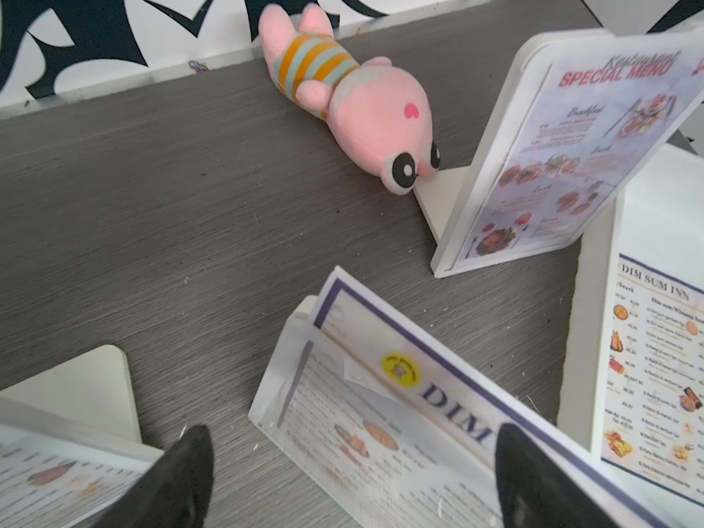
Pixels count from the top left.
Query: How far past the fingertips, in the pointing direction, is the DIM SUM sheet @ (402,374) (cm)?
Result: 2.6
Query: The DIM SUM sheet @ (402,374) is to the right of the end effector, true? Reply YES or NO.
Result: YES
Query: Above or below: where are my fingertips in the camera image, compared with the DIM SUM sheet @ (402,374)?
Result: below
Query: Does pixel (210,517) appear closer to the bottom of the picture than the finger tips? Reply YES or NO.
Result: YES
